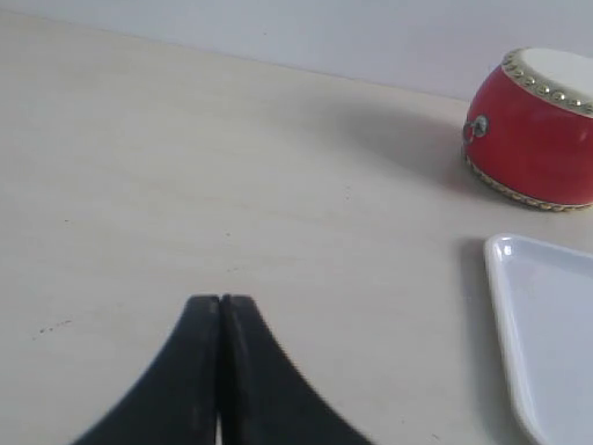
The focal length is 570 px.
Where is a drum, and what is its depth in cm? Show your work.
Pixel: (527, 135)
Opposite edges: (528, 49), (528, 203)
Apparent span = 203 - 49 = 154 px
True span ≈ 13.6 cm
Distance = focal length · true span / apparent span = 570 · 13.6 / 154 = 50.3 cm
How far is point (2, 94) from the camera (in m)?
0.526
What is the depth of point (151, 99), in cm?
56.2
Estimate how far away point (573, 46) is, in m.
0.623
